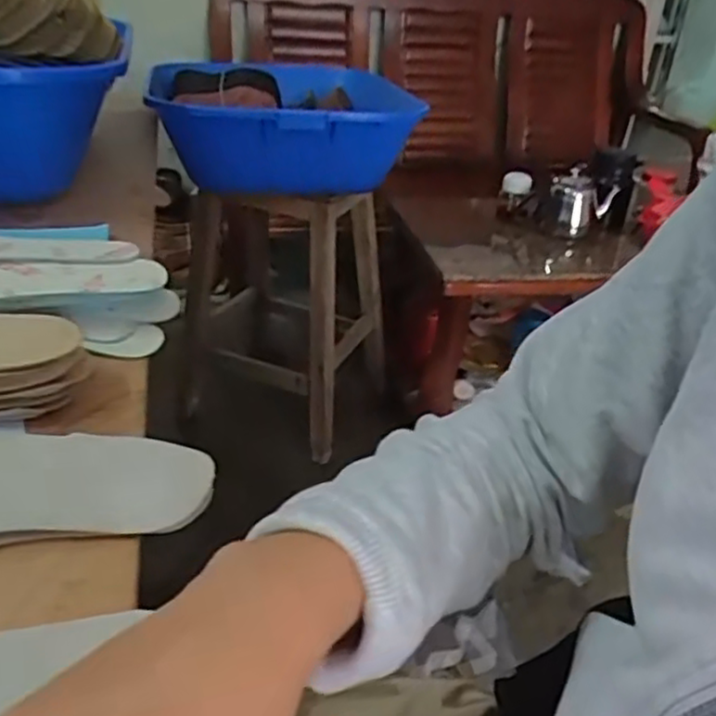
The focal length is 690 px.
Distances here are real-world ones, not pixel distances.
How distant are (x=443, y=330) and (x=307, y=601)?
3.762ft

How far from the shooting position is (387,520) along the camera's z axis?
0.263m

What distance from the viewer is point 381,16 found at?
6.288 feet

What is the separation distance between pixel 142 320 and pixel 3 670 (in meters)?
0.323

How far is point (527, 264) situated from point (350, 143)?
49.3 cm

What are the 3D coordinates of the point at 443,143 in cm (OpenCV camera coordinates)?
(26.8, -67.0, 216.9)

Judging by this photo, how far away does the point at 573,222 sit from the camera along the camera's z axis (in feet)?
4.675

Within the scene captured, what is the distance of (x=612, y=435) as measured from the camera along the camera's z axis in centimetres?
32.0

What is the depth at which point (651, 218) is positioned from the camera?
54.79 inches

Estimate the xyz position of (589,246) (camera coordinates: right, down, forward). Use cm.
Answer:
(48.7, -23.5, 146.4)

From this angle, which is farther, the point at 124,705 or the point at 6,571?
the point at 6,571

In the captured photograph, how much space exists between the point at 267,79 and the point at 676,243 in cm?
133.4

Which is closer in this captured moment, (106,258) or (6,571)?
(6,571)

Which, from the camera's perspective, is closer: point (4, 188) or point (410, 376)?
point (4, 188)

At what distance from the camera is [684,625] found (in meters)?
0.226

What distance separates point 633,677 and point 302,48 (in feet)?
7.563

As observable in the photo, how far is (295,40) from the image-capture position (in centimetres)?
220.0

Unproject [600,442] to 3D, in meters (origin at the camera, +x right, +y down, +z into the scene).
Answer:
(0.113, 0.039, 0.323)

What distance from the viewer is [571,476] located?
0.337m

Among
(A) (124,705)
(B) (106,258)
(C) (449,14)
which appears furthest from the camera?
(C) (449,14)

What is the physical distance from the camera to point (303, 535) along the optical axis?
0.844 ft

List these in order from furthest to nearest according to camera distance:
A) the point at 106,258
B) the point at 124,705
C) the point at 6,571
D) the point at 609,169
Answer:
the point at 609,169, the point at 106,258, the point at 6,571, the point at 124,705

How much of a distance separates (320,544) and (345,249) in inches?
52.08
